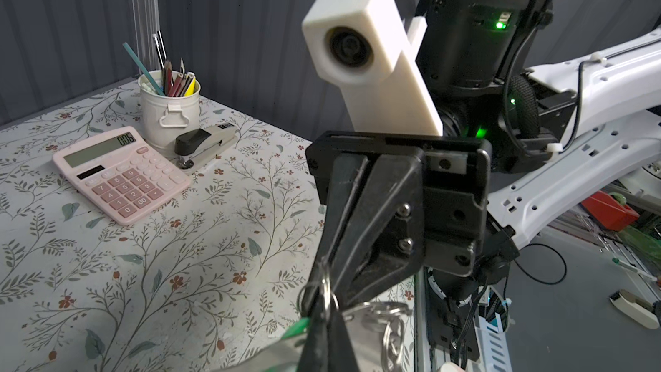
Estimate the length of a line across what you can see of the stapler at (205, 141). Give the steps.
Real span ≈ 5.7 cm
Edge pixels: (202, 128), (209, 160)
Apparent span = sqrt((209 - 202)^2 + (160 - 128)^2) = 33 px
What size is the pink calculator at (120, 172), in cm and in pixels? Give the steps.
Real span ≈ 15.1 cm
Edge pixels: (84, 140), (158, 206)
Apparent span = sqrt((158 - 84)^2 + (206 - 140)^2) = 99 px
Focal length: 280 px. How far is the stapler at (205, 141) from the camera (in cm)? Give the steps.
Distance = focal length * real span / apparent span = 280 * 5.7 / 33 = 48.4 cm
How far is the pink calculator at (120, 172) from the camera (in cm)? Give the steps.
Distance = focal length * real span / apparent span = 280 * 15.1 / 99 = 42.7 cm
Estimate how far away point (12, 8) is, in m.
0.442
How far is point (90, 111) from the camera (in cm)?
54.2
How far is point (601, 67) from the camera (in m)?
0.271
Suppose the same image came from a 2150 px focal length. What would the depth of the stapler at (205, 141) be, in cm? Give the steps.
Distance = focal length * real span / apparent span = 2150 * 5.7 / 33 = 371.4 cm
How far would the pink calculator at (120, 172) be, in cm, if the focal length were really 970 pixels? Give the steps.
Distance = focal length * real span / apparent span = 970 * 15.1 / 99 = 147.9 cm
